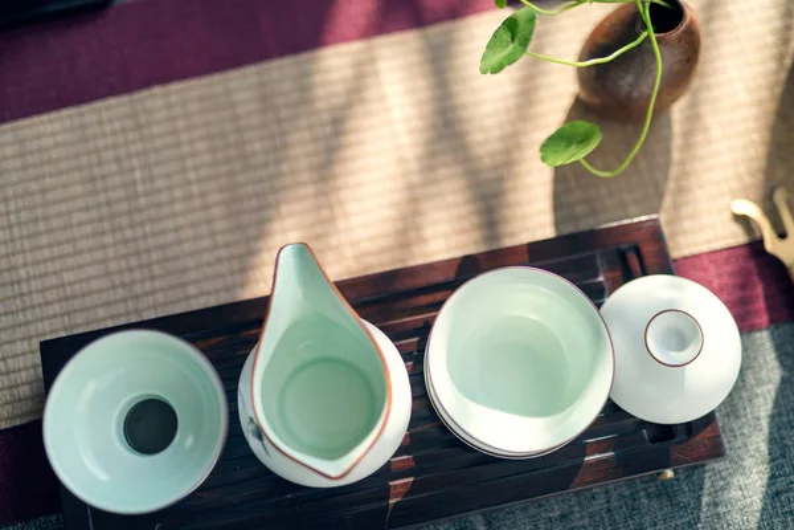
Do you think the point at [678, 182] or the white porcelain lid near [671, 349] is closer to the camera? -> white porcelain lid near [671, 349]
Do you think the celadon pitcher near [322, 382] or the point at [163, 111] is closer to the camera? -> celadon pitcher near [322, 382]
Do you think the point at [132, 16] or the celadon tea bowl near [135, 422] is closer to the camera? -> celadon tea bowl near [135, 422]
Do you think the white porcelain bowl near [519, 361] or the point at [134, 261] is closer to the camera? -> white porcelain bowl near [519, 361]
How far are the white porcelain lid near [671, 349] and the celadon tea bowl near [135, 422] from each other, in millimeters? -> 269
